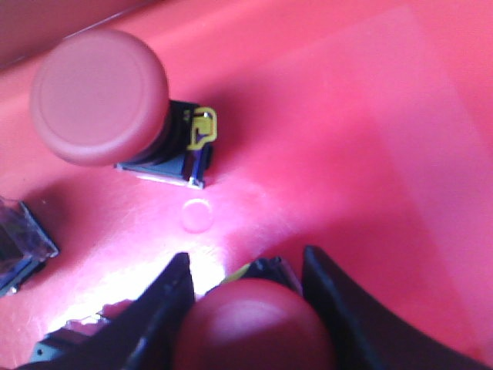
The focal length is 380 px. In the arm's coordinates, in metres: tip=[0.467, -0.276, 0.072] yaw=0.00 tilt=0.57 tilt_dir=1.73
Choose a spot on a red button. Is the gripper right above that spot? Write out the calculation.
Red button: pixel (254, 324)
Where the gripper would land: (253, 280)
Error right in the image ≈ 0.003 m
Error up in the image ≈ -0.007 m
Image right, in the arm's axes = (cos(yaw), sin(yaw)) = (cos(0.00), sin(0.00)) = (1.000, 0.000)
Image up, in the arm's axes = (-sin(yaw), cos(yaw)) = (0.000, 1.000)
Move = error right * image right + error up * image up = 0.003 * (1.000, 0.000) + (-0.007) * (0.000, 1.000) = (0.003, -0.007) m
Goal = tip + move = (0.467, -0.276) + (0.003, -0.007) = (0.470, -0.283) m
Distance to move = sqrt(0.003^2 + (-0.007)^2) = 0.008 m
Lined up (within 0.02 m)? 0.008 < 0.02, so yes
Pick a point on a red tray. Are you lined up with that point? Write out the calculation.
Red tray: pixel (369, 116)
Where the gripper would land: (253, 280)
Error right in the image ≈ 0.048 m
Error up in the image ≈ 0.066 m
Image right, in the arm's axes = (cos(yaw), sin(yaw)) = (cos(0.00), sin(0.00)) = (1.000, 0.000)
Image up, in the arm's axes = (-sin(yaw), cos(yaw)) = (0.000, 1.000)
Move = error right * image right + error up * image up = 0.048 * (1.000, 0.000) + 0.066 * (0.000, 1.000) = (0.048, 0.066) m
Goal = tip + move = (0.467, -0.276) + (0.048, 0.066) = (0.515, -0.210) m
Distance to move = sqrt(0.048^2 + 0.066^2) = 0.082 m
Lined up (within 0.02 m)? 0.082 >= 0.02, so no
